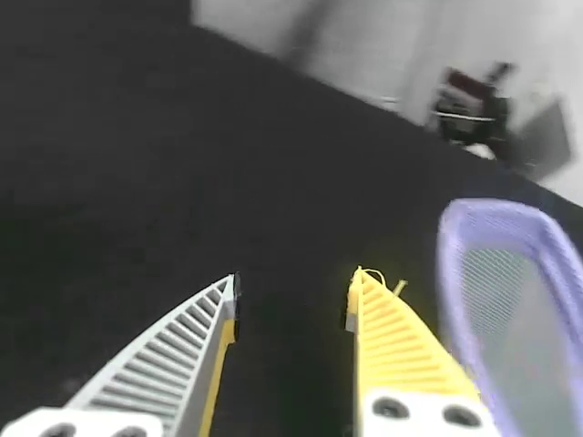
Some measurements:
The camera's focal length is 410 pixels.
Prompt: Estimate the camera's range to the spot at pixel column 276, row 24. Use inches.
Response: 19.5

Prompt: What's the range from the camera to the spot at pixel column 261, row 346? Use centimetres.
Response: 26.2

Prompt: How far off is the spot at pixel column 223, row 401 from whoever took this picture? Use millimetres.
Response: 241

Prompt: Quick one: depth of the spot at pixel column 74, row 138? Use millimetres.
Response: 294

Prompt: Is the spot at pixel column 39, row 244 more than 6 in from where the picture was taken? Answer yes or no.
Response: yes

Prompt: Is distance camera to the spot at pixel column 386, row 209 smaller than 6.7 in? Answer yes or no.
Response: no

